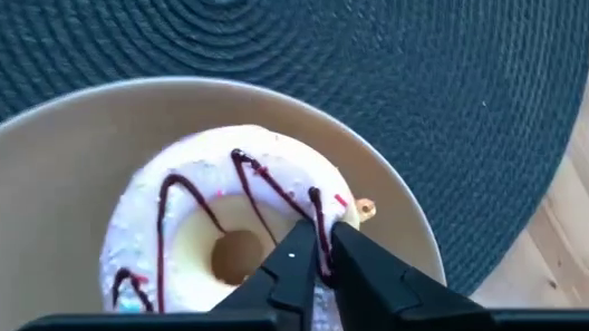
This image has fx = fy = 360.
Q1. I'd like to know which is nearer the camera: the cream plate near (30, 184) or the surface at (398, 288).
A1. The surface at (398, 288) sits closer.

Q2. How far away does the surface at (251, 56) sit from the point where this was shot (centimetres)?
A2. The depth is 15.1 centimetres.

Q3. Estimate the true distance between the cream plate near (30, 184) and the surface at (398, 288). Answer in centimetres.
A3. About 12.9 centimetres.

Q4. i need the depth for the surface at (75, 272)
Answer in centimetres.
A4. Roughly 13.6 centimetres from the viewpoint.

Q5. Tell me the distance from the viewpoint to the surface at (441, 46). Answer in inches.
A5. The depth is 6.8 inches.

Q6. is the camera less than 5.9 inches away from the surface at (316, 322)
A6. Yes.

